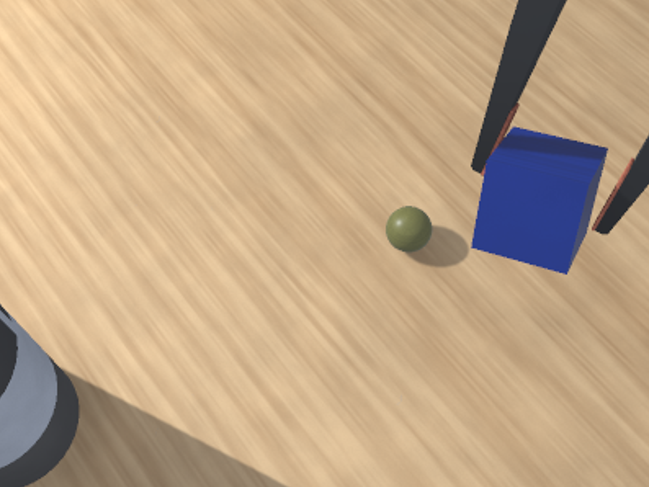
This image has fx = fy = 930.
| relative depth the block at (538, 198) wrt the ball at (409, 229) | -25.5 centimeters |
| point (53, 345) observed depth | 59.7 centimeters |
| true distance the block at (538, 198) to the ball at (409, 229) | 25.6 centimeters |
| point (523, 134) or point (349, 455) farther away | point (349, 455) |
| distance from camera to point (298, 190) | 63.6 centimeters |
